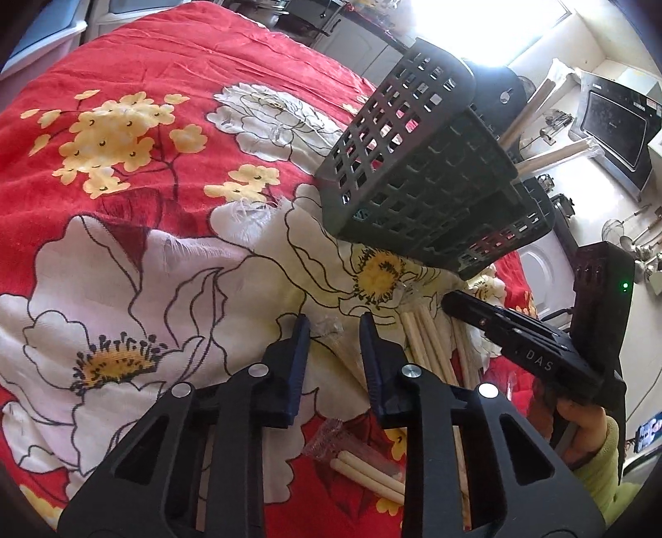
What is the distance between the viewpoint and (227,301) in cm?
9.4

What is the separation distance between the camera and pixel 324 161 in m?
0.170

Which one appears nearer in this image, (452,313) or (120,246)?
(120,246)

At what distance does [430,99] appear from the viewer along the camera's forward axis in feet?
0.297

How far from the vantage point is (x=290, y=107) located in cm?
18.3

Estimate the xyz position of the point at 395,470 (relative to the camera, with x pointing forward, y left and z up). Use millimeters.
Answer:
(96, -34, -106)

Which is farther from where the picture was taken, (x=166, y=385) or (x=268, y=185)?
(x=268, y=185)

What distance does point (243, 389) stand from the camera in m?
0.068

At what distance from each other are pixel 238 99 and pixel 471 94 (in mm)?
161

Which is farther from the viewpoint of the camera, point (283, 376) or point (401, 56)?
point (401, 56)

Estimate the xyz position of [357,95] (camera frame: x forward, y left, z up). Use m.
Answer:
(0.303, -0.039, 0.238)

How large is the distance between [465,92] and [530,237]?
0.161m

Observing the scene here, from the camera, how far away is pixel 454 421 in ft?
0.204

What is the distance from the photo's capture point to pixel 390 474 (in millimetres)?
93

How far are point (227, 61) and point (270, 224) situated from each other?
20.9 centimetres

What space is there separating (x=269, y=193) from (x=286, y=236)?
35 mm

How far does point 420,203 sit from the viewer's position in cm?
13.0

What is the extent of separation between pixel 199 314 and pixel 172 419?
0.042 metres

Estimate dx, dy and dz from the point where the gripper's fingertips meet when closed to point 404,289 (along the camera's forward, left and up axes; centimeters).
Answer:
(2.8, -4.7, 1.9)

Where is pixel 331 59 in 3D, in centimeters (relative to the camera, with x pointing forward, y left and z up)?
(38.3, -0.3, 40.1)

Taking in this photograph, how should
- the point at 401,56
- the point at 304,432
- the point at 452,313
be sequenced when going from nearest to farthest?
the point at 304,432 < the point at 452,313 < the point at 401,56

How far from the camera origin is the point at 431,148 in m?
0.097

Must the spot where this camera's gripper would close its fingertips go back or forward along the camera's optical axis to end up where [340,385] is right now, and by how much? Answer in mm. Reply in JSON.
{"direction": "back", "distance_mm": 25}

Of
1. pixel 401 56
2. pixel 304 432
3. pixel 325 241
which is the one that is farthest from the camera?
pixel 401 56

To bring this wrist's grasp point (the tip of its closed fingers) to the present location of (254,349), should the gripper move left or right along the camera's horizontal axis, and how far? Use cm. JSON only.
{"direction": "left", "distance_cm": 3.0}

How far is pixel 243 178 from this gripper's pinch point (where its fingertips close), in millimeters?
96

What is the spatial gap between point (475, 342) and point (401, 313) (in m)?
0.100
